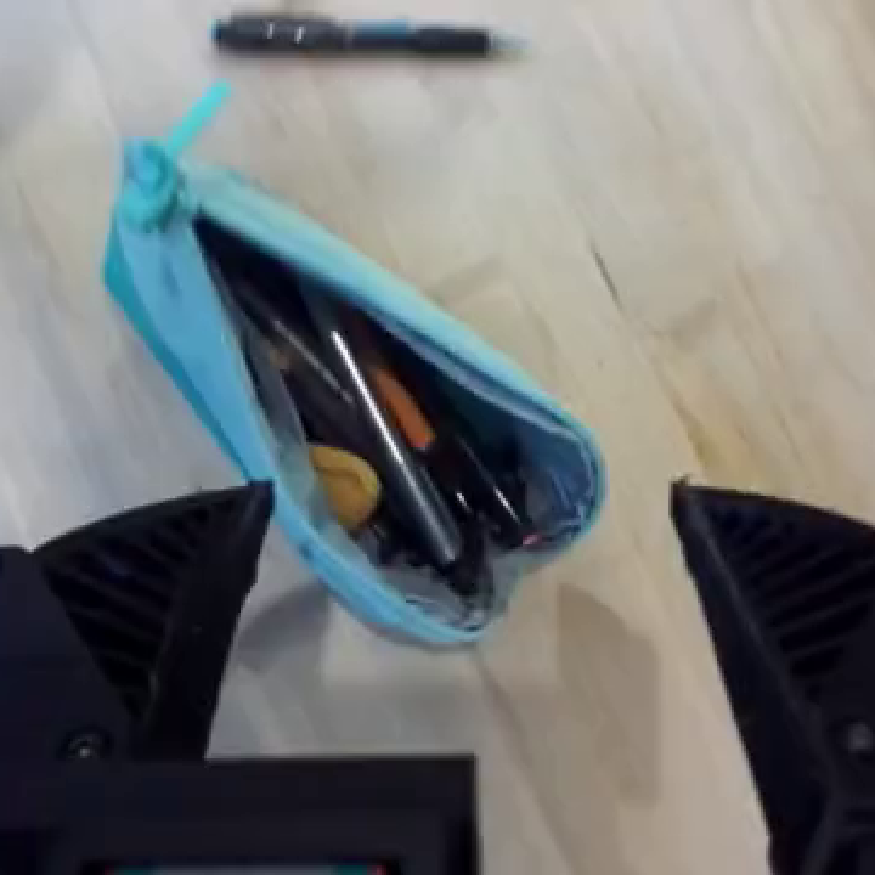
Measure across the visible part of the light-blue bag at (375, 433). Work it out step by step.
Actual size ≈ 20.4 cm
Opposite edges: (119, 195), (524, 572)
Size in pixels = √((524 − 119)² + (572 − 195)²) = 553 px
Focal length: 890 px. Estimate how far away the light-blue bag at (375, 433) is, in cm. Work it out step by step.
Distance from the camera = focal length × actual size / size in pixels = 890 × 20.4 / 553 = 32.8 cm
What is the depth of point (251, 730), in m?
0.367
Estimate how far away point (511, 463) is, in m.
0.367
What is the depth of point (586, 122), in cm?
43.9
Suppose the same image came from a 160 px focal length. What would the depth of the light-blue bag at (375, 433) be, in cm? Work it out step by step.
Distance from the camera = focal length × actual size / size in pixels = 160 × 20.4 / 553 = 5.9 cm
